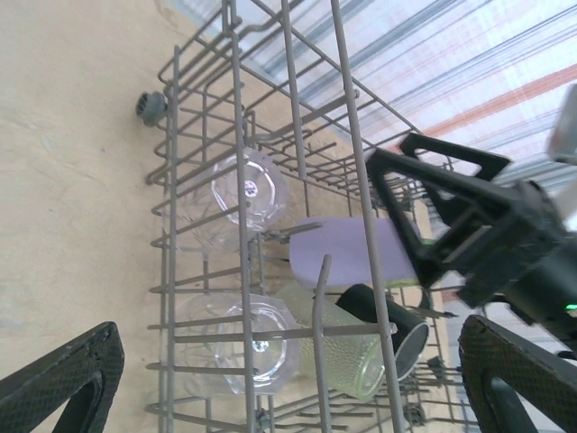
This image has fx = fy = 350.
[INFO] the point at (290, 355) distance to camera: 25.1cm
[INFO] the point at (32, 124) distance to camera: 29.1cm
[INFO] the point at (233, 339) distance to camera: 20.7cm
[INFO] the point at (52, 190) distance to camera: 28.8cm
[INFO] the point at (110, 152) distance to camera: 33.5cm
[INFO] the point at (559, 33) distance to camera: 52.9cm
